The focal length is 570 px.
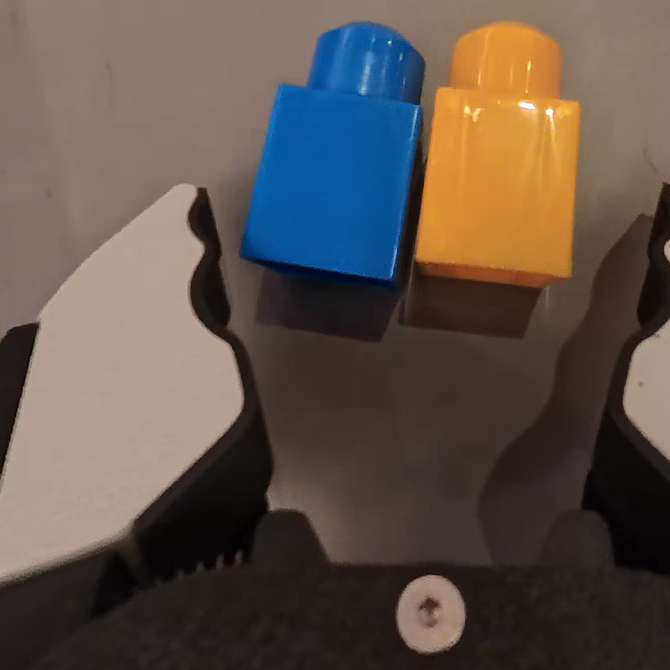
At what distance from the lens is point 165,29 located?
0.153 m

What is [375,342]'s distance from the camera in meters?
0.145

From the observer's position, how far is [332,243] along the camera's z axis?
11.5 centimetres

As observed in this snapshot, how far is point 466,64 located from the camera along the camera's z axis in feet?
0.378

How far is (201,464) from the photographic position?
2.88 inches

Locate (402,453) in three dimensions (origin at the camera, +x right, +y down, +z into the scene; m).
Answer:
(0.018, 0.027, 0.144)

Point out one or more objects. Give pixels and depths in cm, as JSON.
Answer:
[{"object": "blue block", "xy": [330, 189], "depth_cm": 11.5}]

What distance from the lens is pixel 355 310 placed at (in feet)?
0.478

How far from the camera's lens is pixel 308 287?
0.484ft

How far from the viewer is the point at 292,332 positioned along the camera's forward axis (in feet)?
0.487
